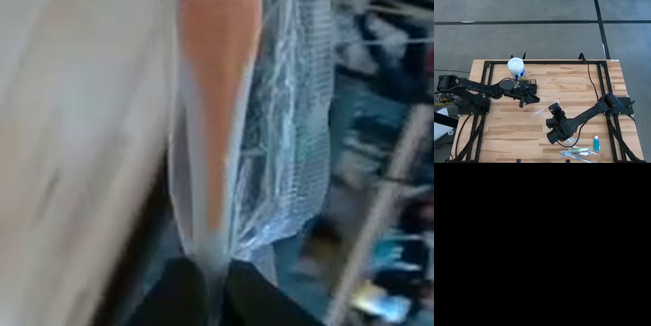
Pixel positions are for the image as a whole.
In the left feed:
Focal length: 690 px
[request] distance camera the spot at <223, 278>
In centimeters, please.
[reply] Approximately 9.8 cm.
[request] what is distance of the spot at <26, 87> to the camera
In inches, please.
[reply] Approximately 13.6 in.
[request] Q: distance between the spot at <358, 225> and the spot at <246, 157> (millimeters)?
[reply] Approximately 3213 mm.
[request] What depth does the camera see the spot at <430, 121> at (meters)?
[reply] Approximately 3.321 m.
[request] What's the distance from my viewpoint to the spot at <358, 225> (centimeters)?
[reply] Approximately 324.5 cm.
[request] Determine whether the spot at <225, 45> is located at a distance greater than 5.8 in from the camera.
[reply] No.
